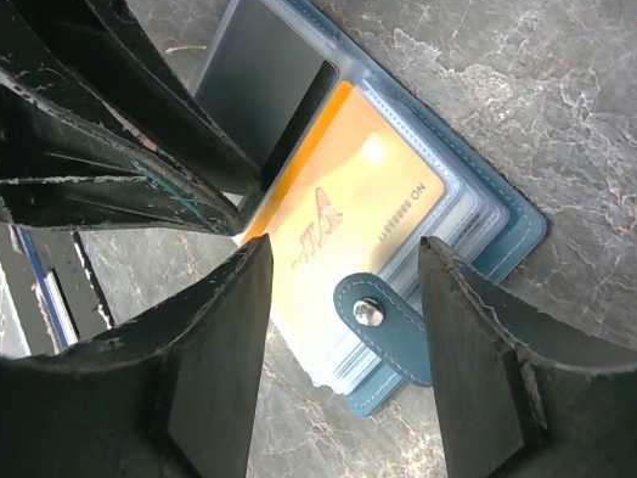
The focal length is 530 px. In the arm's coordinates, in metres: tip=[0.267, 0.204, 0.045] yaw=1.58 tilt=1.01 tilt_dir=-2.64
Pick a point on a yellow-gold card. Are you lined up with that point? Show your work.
Yellow-gold card: at (358, 191)
Where the gripper would land if it went straight down: (386, 237)
Offset right in the picture: about -0.012 m
Offset up in the picture: about 0.015 m
Picture right, in the arm's axes = (cos(yaw), sin(yaw)) = (cos(1.58), sin(1.58)) = (-0.009, 1.000)
Picture up, in the arm's axes = (-sin(yaw), cos(yaw)) = (-1.000, -0.009)
Move = offset right * picture right + offset up * picture up = -0.012 * (-0.009, 1.000) + 0.015 * (-1.000, -0.009) = (-0.015, -0.012) m
Target = tip + move = (0.267, 0.204) + (-0.015, -0.012) = (0.252, 0.192) m
Length of the move = sqrt((-0.015)^2 + (-0.012)^2) = 0.019 m
Lined up (within 0.02 m)? 0.019 < 0.02, so yes
